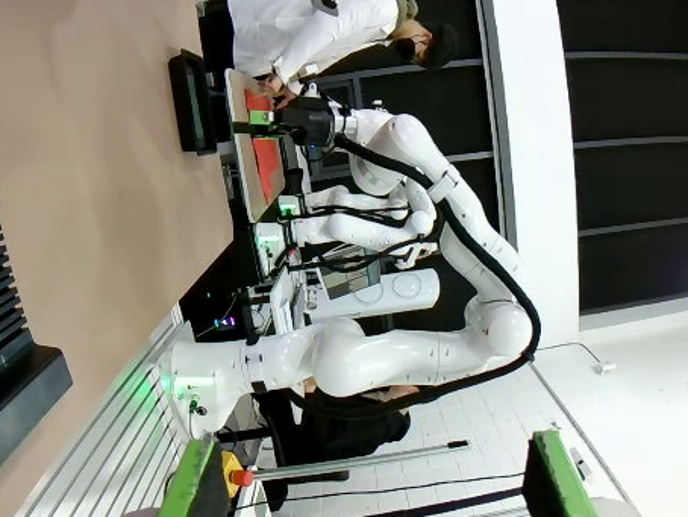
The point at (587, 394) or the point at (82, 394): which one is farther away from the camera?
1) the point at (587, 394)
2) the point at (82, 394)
1) the point at (587, 394)
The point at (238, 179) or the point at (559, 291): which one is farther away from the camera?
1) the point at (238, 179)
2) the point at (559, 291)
2) the point at (559, 291)
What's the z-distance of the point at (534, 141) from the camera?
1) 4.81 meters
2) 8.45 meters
1) 4.81 meters
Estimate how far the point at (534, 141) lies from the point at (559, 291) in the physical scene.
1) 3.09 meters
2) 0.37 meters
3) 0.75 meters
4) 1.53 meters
4) 1.53 meters
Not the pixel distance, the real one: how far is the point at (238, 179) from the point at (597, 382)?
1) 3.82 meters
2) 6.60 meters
1) 3.82 meters
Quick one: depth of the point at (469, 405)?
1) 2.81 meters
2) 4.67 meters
2) 4.67 meters
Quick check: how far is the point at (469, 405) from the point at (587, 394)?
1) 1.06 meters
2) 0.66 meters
1) 1.06 meters
